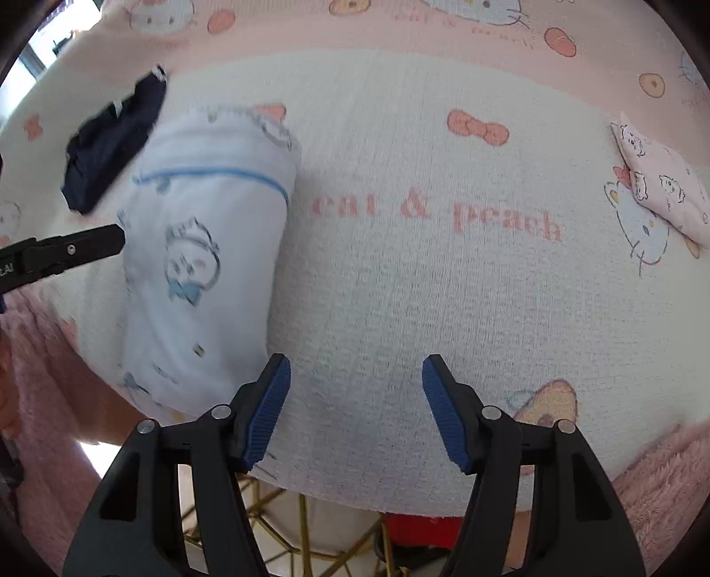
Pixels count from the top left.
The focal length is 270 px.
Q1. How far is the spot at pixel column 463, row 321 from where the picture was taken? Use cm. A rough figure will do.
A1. 15

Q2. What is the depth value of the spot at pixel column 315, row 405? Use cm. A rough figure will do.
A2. 15

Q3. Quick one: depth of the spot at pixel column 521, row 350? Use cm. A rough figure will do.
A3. 14

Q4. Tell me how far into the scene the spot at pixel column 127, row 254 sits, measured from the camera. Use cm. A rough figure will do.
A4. 13

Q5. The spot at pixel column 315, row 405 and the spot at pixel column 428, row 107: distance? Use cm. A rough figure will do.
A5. 26

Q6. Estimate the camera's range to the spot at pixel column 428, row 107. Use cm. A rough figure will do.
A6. 20

